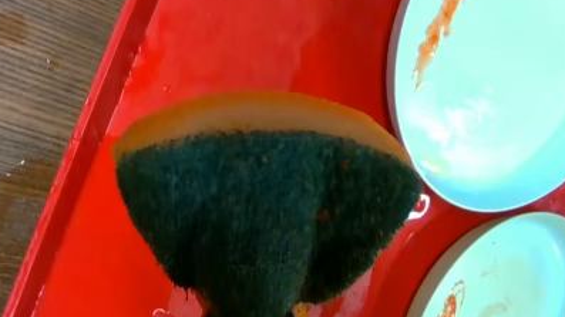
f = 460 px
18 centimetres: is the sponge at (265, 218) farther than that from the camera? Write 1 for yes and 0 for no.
0
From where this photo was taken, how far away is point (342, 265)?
8 centimetres
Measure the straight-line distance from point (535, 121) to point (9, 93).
30 centimetres
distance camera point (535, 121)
31 centimetres
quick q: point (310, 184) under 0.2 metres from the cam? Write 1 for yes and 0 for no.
1
